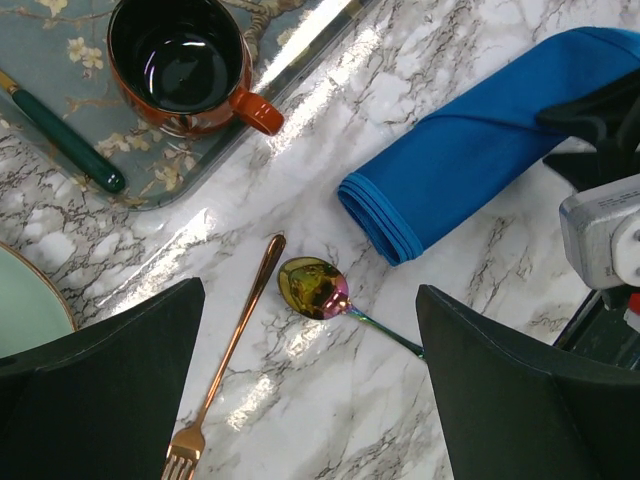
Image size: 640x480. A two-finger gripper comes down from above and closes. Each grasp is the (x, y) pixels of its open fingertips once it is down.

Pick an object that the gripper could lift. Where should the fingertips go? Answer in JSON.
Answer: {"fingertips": [[316, 330], [317, 240]]}

